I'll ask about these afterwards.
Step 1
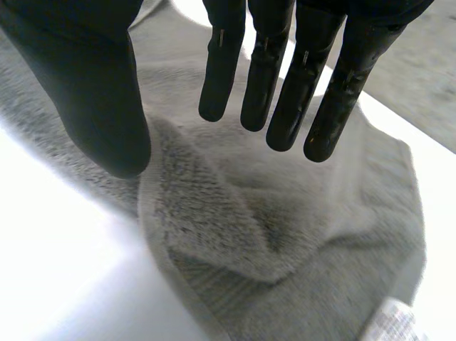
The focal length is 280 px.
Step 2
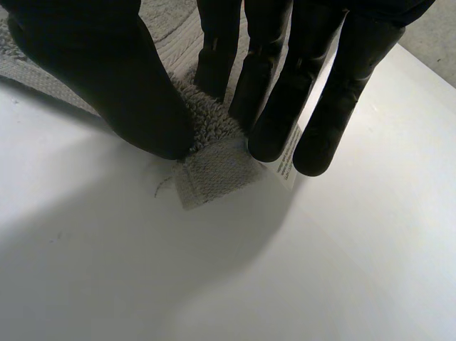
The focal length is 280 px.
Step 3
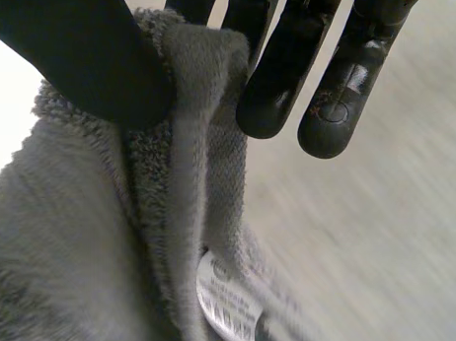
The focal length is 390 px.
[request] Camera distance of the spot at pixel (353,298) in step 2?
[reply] It's roughly 0.14 m from the lens.
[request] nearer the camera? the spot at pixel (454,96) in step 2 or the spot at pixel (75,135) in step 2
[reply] Going with the spot at pixel (75,135) in step 2.
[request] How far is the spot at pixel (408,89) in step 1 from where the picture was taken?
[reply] Its depth is about 0.52 m.
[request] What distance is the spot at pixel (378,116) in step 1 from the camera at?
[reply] It's roughly 0.51 m from the lens.
